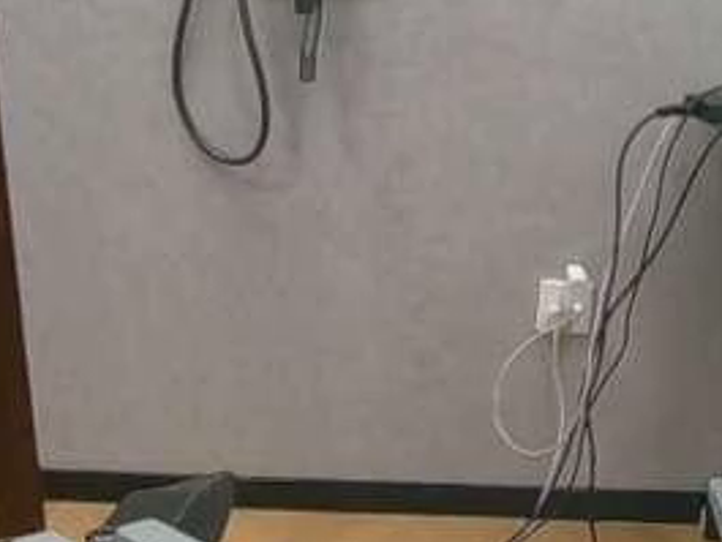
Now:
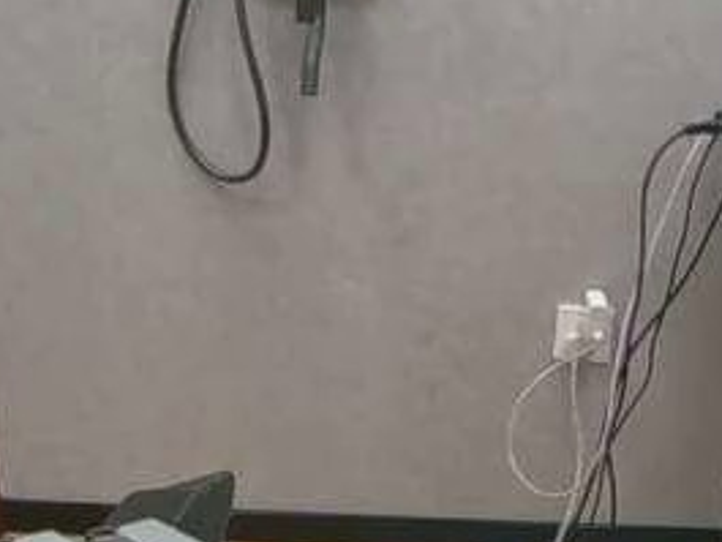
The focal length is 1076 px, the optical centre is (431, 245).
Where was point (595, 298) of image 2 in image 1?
[574, 272]
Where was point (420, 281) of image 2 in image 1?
[411, 257]
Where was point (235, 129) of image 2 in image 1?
[237, 114]
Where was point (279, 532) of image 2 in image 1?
[278, 498]
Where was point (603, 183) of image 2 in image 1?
[582, 164]
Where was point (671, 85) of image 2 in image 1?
[645, 72]
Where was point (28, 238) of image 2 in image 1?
[40, 218]
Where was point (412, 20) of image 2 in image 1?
[403, 11]
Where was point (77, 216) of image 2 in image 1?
[87, 197]
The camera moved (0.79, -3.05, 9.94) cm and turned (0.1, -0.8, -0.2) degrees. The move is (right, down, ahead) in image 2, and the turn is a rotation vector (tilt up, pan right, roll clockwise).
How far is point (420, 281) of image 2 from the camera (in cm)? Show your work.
Same point in image 1: (411, 257)
Lens distortion: small
Without the rotation = (411, 257) rotated by (-0.1, 0.8, 0.2) degrees = (426, 259)
Shift in y = 259 − 281 = -22 px
Pixels from centre = 259 − 245 = 14 px
Depth = (focal length × move down − pixels from centre × move ahead) / shift = (1076 × (-3.05) − 14 × 9.94) / (-22) = (-3281.8 − 139.16) / (-22) = -3420.96 / (-22) = 155.5 cm
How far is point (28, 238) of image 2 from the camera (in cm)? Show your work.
Same point in image 1: (40, 218)
Lens distortion: small
Without the rotation = (40, 218) rotated by (-0.1, 0.8, 0.2) degrees = (57, 219)
Shift in x = 57 − 28 = 29 px
Pixels from centre = 57 − 431 = -374 px
Depth = (focal length × move right − pixels from centre × move ahead) / shift = (1076 × 0.79 − (-374) × 9.94) / 29 = (850.04 − (-3717.56)) / 29 = 4567.6 / 29 = 157.5 cm
